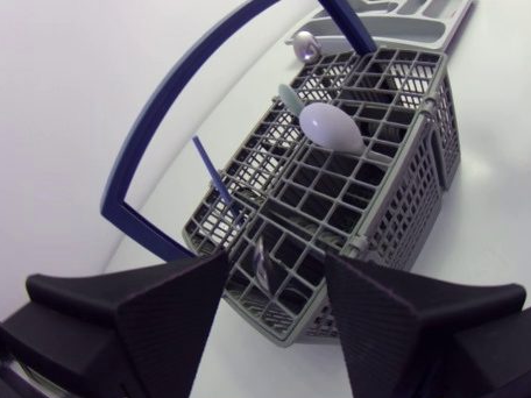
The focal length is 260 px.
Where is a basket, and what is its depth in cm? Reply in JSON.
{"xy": [366, 175], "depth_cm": 14.3}
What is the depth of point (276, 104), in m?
0.237
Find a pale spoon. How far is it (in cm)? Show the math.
Position in the image: (330, 126)
Endpoints: (339, 152), (352, 120)
Apparent span = √((352 - 339)² + (152 - 120)²) = 35 px
Real span ≈ 2.0 cm
Distance = focal length · real span / apparent span = 260 · 2.0 / 35 = 14.9 cm
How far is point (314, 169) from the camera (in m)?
0.163
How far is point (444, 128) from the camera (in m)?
0.177
